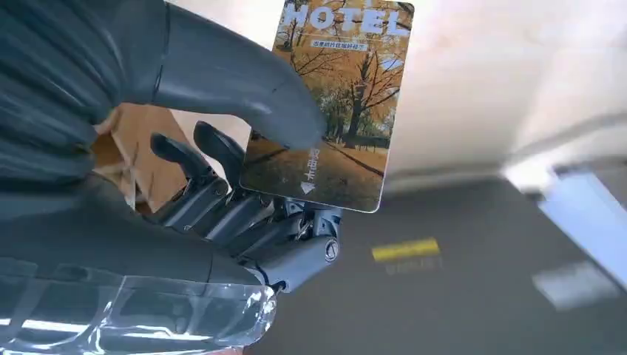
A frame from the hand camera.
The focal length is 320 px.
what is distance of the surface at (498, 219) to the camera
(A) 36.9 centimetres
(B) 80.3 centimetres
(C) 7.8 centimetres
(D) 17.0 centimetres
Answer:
A
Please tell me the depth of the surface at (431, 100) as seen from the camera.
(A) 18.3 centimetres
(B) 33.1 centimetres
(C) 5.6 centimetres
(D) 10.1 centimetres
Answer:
B
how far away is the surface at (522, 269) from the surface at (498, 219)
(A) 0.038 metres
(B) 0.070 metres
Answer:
B
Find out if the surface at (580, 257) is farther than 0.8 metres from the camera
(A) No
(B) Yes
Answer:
A
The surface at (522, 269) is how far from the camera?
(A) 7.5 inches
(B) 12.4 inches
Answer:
B
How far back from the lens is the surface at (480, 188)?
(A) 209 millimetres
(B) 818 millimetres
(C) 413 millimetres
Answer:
C
